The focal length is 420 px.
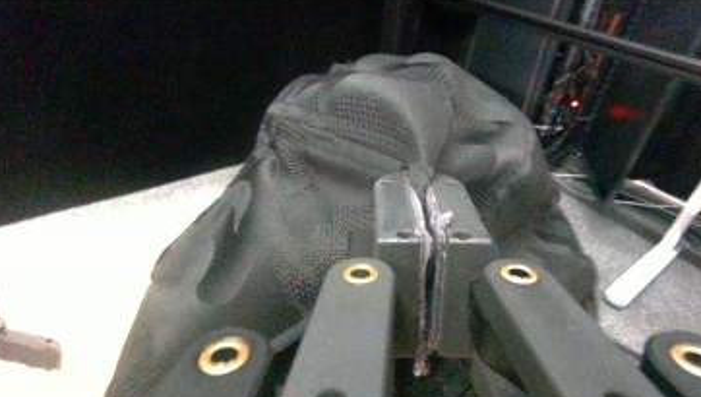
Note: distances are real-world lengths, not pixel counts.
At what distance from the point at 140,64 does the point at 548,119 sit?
153.2 centimetres

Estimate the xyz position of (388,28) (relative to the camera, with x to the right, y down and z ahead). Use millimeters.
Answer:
(129, -575, 1400)

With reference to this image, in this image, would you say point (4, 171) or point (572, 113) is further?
point (572, 113)

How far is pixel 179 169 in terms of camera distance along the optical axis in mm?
1374

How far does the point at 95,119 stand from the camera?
3.715 feet

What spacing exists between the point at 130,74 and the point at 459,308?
4.041ft

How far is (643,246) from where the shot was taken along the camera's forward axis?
1.55 meters

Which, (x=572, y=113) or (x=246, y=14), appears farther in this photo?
(x=572, y=113)

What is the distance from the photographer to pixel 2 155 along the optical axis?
1.06 meters

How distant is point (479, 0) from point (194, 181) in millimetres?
1031

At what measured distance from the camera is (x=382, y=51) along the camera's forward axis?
4.814ft

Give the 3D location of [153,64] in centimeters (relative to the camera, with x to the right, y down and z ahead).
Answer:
(-51.7, -35.3, 112.6)

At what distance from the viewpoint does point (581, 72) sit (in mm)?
1755

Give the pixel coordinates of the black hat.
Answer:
(370, 152)

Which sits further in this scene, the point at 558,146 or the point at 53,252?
the point at 558,146

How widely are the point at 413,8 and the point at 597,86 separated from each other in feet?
3.17

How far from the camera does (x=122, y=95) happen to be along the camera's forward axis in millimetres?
1133

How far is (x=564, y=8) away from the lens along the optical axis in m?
1.16
